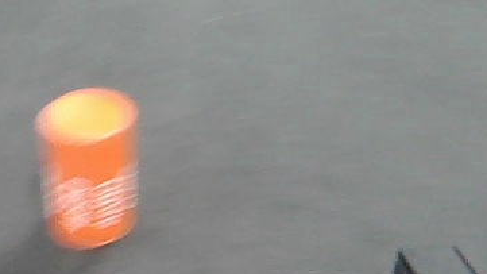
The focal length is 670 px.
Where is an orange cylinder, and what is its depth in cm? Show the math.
Location: (85, 128)
Endpoints: (86, 89), (86, 249)
Span in pixels = 249 - 89 = 160 px
Actual span ≈ 8.9 cm
Depth = focal length * actual span / span in pixels = 670 * 8.9 / 160 = 37.3 cm
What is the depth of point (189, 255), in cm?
37.5
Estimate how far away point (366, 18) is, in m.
0.612
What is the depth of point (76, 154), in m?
0.335
